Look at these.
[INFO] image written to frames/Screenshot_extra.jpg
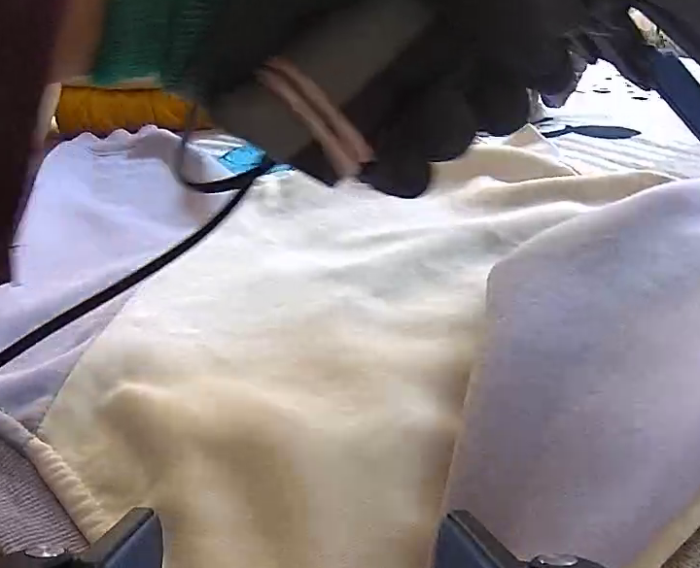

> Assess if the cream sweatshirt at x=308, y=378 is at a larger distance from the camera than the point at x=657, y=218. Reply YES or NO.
NO
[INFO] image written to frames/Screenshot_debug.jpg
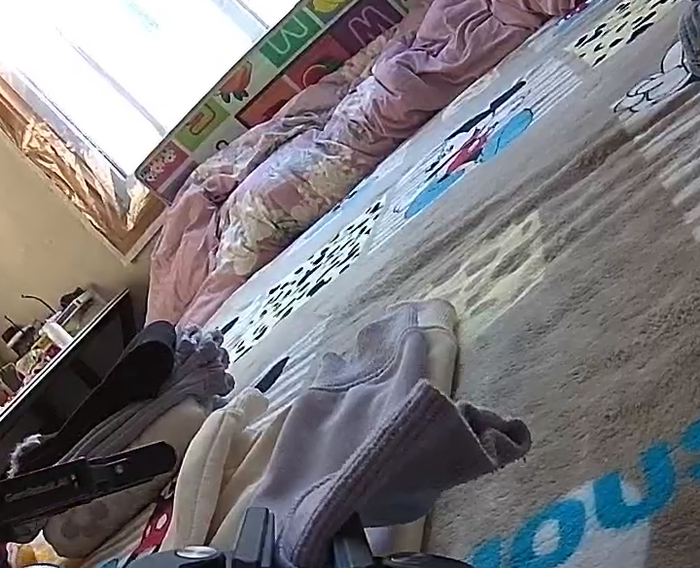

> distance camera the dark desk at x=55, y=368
1868 mm
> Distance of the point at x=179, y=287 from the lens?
1836 mm
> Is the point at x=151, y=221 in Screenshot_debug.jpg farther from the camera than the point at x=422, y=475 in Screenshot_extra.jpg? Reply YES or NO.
YES
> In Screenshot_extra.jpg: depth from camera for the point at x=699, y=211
302 mm
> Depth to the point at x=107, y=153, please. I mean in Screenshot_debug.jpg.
2162 mm
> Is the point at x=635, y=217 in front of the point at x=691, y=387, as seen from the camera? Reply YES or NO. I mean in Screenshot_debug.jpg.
NO
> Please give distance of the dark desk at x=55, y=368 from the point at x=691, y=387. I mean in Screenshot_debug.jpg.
1901 mm
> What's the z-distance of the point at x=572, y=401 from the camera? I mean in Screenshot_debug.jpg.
265 mm
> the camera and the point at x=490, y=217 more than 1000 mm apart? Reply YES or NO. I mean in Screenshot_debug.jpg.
NO
